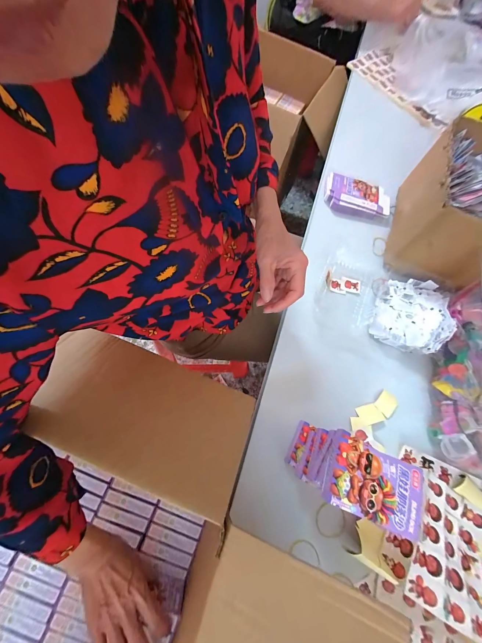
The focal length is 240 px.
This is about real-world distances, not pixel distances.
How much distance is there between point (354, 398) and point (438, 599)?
24.4 cm

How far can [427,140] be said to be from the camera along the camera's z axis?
0.687 metres

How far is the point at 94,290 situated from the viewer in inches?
8.20

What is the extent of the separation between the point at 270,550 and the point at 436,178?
0.602 metres

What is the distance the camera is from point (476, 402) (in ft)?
1.241

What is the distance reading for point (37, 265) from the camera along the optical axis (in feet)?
0.537

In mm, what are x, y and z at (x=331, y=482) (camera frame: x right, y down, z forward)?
(95, 168, 252)

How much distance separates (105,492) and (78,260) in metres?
0.449

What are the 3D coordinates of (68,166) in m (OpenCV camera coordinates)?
(-0.107, -0.096, 0.150)

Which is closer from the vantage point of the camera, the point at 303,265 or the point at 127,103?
the point at 127,103

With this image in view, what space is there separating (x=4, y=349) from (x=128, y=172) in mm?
164

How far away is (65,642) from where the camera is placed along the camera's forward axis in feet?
1.230

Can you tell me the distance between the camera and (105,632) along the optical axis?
1.021 ft

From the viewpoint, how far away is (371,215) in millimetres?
540

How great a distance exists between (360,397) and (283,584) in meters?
0.274

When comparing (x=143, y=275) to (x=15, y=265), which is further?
(x=143, y=275)

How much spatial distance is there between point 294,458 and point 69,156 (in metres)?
0.409

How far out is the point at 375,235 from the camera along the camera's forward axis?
53.7cm

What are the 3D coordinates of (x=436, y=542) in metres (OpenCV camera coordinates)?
(0.261, 0.295, 0.324)

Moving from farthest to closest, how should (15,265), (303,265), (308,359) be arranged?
1. (308,359)
2. (303,265)
3. (15,265)

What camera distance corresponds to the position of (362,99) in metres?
0.789

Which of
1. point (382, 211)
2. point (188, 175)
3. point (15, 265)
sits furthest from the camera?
point (382, 211)

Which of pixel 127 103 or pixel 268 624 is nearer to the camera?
pixel 127 103
